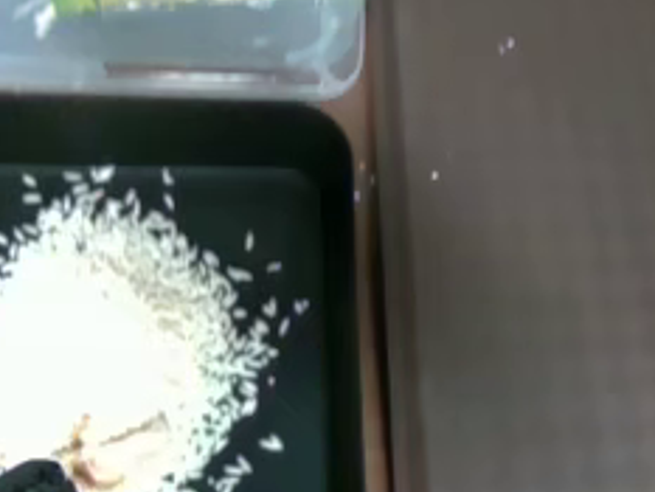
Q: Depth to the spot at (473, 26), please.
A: From where the picture was taken, the spot at (473, 26) is about 42.6 cm away.
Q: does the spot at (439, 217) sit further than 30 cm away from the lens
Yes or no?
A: Yes.
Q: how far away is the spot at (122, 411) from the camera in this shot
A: The camera is separated from the spot at (122, 411) by 34.8 cm.
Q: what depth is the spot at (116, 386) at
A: In camera coordinates, the spot at (116, 386) has a depth of 35.1 cm.
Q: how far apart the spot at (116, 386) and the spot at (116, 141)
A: The real-world distance between the spot at (116, 386) and the spot at (116, 141) is approximately 9.7 cm.
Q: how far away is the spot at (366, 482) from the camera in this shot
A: In camera coordinates, the spot at (366, 482) has a depth of 32.4 cm.
